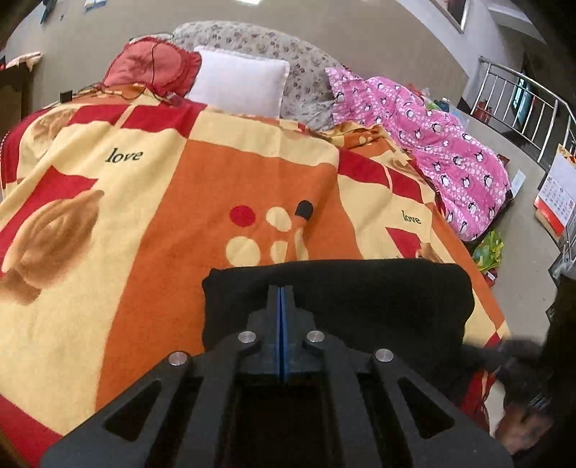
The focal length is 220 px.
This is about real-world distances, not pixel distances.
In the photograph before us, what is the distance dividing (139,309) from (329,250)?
180 mm

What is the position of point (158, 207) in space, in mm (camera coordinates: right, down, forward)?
(-111, -26, 186)

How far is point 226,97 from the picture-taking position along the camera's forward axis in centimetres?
65.6

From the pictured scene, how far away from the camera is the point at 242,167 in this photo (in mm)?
266

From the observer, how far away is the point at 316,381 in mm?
65

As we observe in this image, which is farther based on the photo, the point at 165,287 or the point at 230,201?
the point at 230,201

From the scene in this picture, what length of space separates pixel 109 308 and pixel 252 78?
2.769 feet

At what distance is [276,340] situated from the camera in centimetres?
8.1

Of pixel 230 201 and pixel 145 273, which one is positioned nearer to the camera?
pixel 145 273

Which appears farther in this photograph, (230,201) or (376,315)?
(230,201)

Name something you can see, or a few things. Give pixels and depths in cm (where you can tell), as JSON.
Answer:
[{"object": "pink fabric", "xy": [450, 151], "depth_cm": 70.5}, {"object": "railing", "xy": [518, 104]}, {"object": "blanket", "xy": [151, 230], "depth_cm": 16.4}, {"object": "pants", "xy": [338, 306], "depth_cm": 13.8}]

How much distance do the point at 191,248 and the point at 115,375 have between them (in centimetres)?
11.2

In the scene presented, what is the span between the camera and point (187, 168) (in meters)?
0.24

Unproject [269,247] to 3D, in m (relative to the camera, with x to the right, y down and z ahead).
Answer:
(-0.006, 0.011, 0.197)

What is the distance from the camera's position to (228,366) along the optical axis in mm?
62

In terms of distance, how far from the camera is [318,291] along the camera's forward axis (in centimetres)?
14.0

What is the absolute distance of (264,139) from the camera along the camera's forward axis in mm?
306

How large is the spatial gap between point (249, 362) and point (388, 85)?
4.914 ft
